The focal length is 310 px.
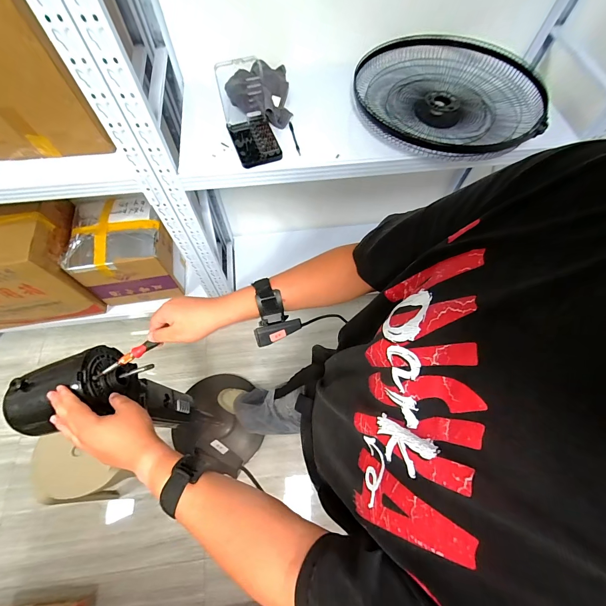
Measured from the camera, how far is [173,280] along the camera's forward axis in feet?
4.50

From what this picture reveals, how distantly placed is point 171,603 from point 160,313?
1.29 meters

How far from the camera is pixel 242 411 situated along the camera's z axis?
1.15 metres

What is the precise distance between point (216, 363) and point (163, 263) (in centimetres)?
54.1

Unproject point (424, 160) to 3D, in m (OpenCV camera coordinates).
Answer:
(0.323, -0.380, 0.821)

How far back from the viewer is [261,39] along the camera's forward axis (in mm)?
1013

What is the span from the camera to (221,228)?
5.013 ft

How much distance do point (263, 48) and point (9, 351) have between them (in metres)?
1.77

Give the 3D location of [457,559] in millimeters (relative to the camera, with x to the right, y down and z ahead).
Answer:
(96, 160, 192)

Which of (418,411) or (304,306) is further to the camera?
(304,306)

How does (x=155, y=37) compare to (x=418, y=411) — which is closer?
(x=418, y=411)

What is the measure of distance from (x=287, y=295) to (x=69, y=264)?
1102 millimetres

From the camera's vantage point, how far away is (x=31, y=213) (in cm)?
111.5

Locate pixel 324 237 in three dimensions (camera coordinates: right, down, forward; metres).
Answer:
(0.123, -0.368, 1.738)

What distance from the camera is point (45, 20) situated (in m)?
0.49

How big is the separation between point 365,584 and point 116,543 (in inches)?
57.88

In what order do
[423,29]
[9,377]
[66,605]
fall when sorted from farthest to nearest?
[9,377] → [66,605] → [423,29]

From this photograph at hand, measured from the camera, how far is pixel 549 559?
161mm

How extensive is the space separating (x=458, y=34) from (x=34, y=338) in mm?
2163

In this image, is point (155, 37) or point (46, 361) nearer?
point (155, 37)

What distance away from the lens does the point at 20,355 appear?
1518mm

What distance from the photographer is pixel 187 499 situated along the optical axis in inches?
13.61

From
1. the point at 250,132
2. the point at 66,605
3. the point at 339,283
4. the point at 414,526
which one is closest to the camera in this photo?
the point at 414,526
